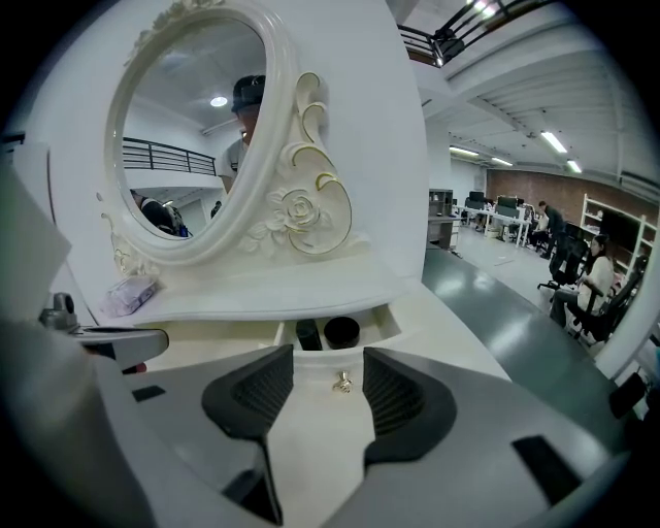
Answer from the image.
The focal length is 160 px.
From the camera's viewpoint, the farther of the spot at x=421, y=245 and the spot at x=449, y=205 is the spot at x=449, y=205.
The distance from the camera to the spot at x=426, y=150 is 10 inches.
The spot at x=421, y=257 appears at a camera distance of 14 inches.
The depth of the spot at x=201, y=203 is 154 inches.
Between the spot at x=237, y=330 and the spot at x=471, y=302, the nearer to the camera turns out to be the spot at x=237, y=330.
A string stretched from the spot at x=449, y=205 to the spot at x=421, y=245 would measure 147 inches.
